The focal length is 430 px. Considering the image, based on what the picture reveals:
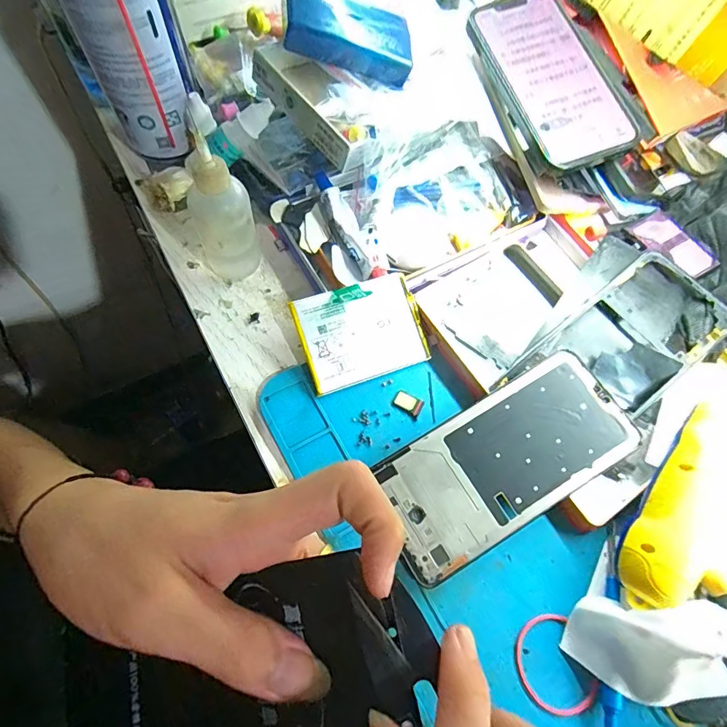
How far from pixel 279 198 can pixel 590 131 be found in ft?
0.720

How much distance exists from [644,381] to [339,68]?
0.293 m

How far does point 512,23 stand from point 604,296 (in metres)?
0.214

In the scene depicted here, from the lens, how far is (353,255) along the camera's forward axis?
307 millimetres

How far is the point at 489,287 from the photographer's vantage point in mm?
317

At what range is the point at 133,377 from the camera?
1009mm

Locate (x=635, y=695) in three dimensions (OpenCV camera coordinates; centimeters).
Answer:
(13.1, 16.0, 21.0)

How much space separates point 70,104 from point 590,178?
0.554 metres

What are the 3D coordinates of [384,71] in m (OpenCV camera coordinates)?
(0.015, -0.211, 0.314)

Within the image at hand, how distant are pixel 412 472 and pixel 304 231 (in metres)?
0.180

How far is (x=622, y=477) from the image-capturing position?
0.877 feet

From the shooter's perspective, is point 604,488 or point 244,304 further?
point 244,304

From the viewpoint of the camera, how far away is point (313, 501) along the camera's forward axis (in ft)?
0.534

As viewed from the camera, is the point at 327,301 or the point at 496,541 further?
the point at 327,301

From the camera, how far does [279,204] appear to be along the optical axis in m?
0.307

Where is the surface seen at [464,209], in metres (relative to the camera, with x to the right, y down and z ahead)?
(0.075, -0.114, 0.321)

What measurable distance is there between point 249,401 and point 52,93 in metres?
0.470

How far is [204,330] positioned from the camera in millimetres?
289

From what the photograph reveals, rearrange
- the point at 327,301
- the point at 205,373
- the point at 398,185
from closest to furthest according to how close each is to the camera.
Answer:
the point at 327,301 < the point at 398,185 < the point at 205,373

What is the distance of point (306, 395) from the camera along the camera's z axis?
27.2 centimetres

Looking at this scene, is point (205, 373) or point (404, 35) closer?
point (404, 35)

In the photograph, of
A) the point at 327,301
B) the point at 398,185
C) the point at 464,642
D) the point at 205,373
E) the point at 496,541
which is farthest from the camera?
the point at 205,373

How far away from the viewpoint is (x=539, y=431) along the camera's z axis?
0.835 feet
